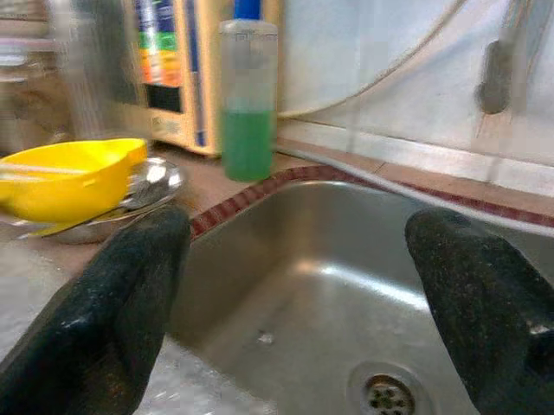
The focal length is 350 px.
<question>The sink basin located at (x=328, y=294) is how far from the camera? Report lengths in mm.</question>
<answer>464 mm or so.</answer>
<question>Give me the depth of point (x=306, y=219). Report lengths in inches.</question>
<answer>Somewhere near 18.1 in.</answer>
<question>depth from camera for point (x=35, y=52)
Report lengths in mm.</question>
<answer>Roughly 392 mm.</answer>
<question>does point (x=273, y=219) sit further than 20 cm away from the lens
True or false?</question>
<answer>True.</answer>
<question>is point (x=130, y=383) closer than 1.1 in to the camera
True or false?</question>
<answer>False.</answer>
